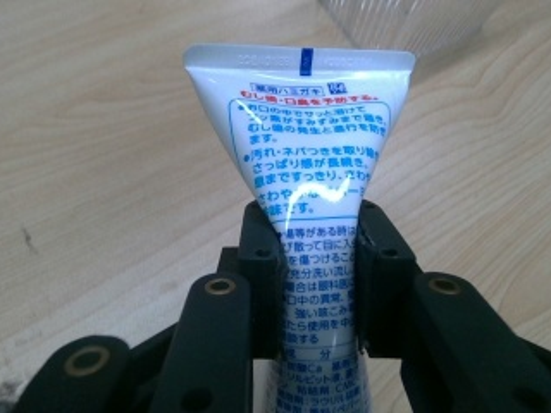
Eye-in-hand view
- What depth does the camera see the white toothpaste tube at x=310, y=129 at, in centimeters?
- 9.4 centimeters.
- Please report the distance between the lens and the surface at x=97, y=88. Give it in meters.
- 0.224 meters.
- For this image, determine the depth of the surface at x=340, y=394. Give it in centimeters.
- 8.6 centimeters.
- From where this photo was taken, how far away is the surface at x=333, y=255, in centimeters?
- 8.9 centimeters.
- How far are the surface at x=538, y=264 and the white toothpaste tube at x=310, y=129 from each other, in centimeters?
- 19.1 centimeters.
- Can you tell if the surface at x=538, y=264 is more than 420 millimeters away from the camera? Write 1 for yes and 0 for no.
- 0
